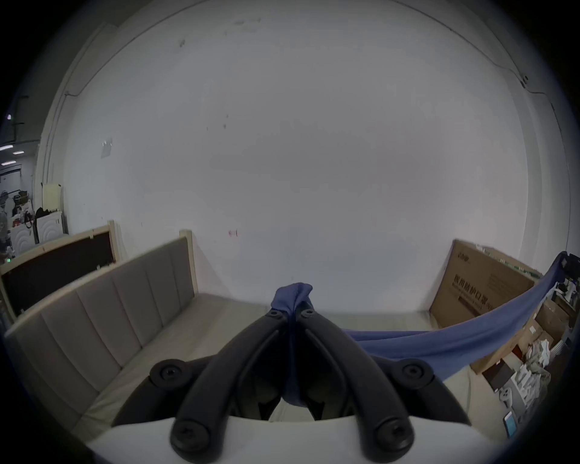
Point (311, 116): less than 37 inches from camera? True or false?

true

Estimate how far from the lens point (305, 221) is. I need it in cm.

78.5 centimeters

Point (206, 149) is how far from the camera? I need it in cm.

74.7 centimeters

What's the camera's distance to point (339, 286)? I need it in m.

0.840 meters

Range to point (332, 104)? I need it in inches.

25.5 inches

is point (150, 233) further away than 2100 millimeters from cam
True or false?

false

